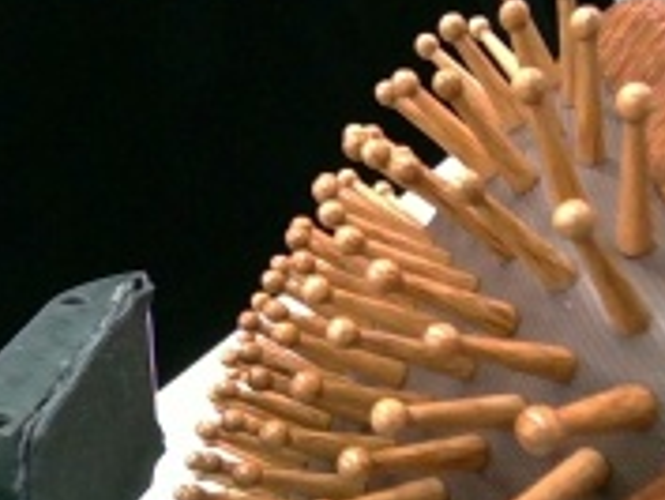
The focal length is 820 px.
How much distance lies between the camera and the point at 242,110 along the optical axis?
4.640ft

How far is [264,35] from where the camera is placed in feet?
4.676

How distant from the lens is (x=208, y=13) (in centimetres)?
136.6

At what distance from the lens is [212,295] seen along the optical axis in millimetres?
1417

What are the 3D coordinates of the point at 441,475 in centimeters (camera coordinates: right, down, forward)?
(1.3, 2.7, 9.6)

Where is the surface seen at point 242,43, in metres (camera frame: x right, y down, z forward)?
(-0.153, -0.351, 1.404)

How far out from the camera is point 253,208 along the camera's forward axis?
1443mm

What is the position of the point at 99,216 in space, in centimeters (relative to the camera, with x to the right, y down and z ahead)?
(-36.7, -5.2, 129.5)

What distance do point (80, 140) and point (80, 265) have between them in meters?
0.193

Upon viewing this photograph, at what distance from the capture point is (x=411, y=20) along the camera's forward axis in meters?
1.524

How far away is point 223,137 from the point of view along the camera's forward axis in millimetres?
1401

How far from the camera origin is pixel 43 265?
1255 mm

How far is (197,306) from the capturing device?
1404 mm

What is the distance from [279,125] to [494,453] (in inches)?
54.60
